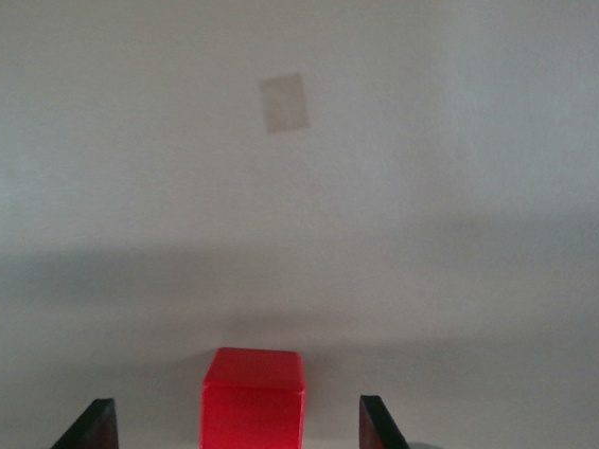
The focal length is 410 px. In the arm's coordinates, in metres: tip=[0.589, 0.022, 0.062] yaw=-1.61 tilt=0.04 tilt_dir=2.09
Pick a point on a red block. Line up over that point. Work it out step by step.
Red block: at (251, 429)
Spot straight below the gripper: (246, 376)
Offset right in the image ≈ 0.003 m
Offset up in the image ≈ -0.022 m
Image right, in the arm's axes = (cos(yaw), sin(yaw)) = (cos(-1.61), sin(-1.61)) = (-0.039, -0.999)
Image up, in the arm's axes = (-sin(yaw), cos(yaw)) = (0.999, -0.039)
Move = offset right · image right + offset up · image up = 0.003 · (-0.039, -0.999) + (-0.022) · (0.999, -0.039) = (-0.022, -0.002) m
New position = tip + move = (0.589, 0.022) + (-0.022, -0.002) = (0.567, 0.020) m
Length of the move = √((-0.022)² + (-0.002)²) = 0.022 m
Lined up before the move (within 0.02 m)? 0.022 ≥ 0.02, so no
